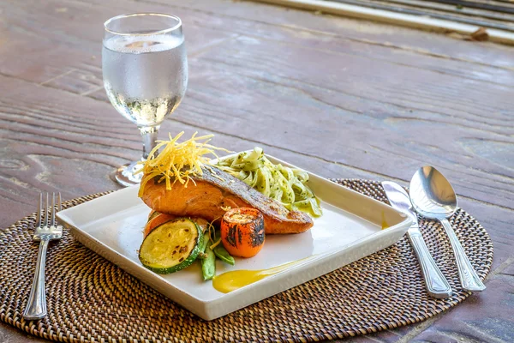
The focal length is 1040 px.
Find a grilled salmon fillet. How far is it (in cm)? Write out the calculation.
Location: (220, 199)
Edges: (145, 187), (311, 219)
Span in pixels = √((311 - 145)² + (219 - 187)²) = 169 px
True span ≈ 15.0 cm
Depth = focal length · true span / span in pixels = 1040 · 15.0 / 169 = 92.3 cm
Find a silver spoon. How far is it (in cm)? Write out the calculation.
Location: (440, 209)
Edges: (420, 168), (476, 291)
Span in pixels = √((476 - 420)² + (291 - 168)²) = 135 px
True span ≈ 12.9 cm
Depth = focal length · true span / span in pixels = 1040 · 12.9 / 135 = 99.4 cm
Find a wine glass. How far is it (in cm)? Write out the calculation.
Location: (143, 75)
Edges: (138, 183), (146, 13)
Span in pixels = √((146 - 138)² + (183 - 13)²) = 170 px
True span ≈ 16.9 cm
Depth = focal length · true span / span in pixels = 1040 · 16.9 / 170 = 103.4 cm
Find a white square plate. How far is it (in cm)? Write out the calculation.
Location: (307, 249)
Edges: (83, 243), (407, 228)
Span in pixels = √((407 - 83)² + (243 - 228)²) = 324 px
True span ≈ 28.7 cm
Depth = focal length · true span / span in pixels = 1040 · 28.7 / 324 = 92.1 cm
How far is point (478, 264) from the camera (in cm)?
90.8
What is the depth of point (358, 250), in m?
0.89
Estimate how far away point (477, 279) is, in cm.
87.8
